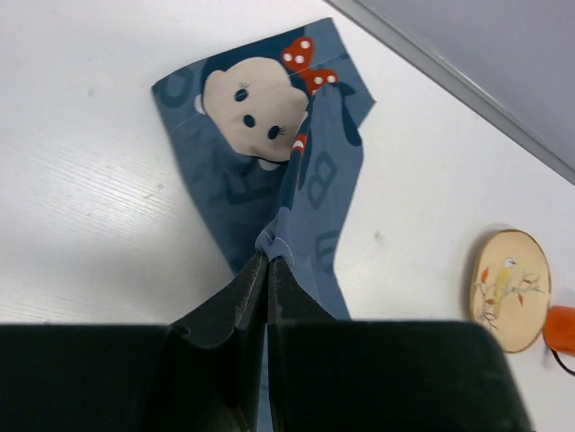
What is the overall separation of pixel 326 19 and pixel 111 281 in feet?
1.326

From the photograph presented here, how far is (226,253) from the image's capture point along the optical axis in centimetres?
39.7

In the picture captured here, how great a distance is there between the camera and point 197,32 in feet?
1.289

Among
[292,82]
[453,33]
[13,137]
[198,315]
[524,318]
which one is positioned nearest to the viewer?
[198,315]

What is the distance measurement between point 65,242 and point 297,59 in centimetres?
32.5

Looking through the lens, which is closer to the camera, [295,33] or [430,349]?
[430,349]

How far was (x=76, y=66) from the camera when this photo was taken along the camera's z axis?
34.1 centimetres

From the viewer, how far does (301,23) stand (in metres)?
0.452

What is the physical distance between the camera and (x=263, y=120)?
0.413m

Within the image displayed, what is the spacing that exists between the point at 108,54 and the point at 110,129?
76mm

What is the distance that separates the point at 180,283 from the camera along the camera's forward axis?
14.82 inches

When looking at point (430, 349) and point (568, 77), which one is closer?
point (430, 349)

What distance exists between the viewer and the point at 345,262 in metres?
0.466

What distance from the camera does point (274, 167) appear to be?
16.58 inches

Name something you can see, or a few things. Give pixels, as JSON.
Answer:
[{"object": "placemat", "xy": [314, 178]}]

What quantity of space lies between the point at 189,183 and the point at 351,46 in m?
0.288

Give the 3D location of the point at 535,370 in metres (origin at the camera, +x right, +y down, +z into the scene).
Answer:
(0.022, 0.014, 0.032)

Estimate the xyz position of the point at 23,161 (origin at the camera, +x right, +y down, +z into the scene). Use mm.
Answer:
(-238, -49, 320)
